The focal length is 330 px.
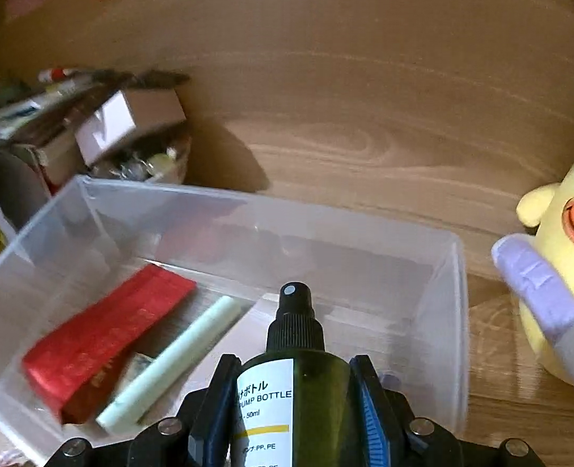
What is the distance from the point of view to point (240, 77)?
0.809ft

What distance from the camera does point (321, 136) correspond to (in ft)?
0.850

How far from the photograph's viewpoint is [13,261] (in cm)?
15.5

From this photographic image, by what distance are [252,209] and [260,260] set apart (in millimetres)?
39

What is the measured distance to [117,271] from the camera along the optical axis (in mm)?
237

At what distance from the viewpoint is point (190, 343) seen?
0.164 meters

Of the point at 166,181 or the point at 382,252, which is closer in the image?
the point at 382,252

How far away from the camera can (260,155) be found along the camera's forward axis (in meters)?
0.289

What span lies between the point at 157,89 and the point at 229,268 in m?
0.168

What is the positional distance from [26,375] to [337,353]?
0.641ft

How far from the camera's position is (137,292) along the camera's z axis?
0.207m

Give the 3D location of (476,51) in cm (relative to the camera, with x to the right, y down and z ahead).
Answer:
(12.6, -13.1, 17.2)

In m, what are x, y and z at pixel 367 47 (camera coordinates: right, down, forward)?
(0.055, -0.134, 0.201)

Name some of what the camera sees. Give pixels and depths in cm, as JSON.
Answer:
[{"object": "pump bottle", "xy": [293, 431], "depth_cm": 7.2}]

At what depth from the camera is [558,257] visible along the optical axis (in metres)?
0.132

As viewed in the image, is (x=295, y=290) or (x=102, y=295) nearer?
(x=295, y=290)

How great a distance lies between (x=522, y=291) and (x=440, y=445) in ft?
0.383

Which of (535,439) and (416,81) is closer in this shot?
(535,439)
